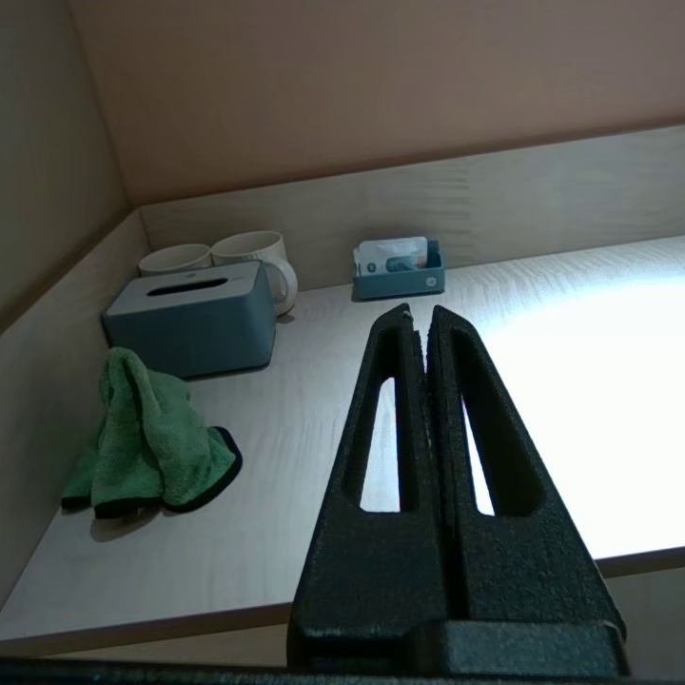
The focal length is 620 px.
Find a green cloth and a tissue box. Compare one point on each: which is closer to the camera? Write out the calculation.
Green cloth: at (158, 459), depth ≈ 48.9 cm
Tissue box: at (192, 317), depth ≈ 63.8 cm
Depths: 48.9 < 63.8
Answer: green cloth
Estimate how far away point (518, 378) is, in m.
0.59
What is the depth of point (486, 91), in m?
0.78
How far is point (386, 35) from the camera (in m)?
0.74
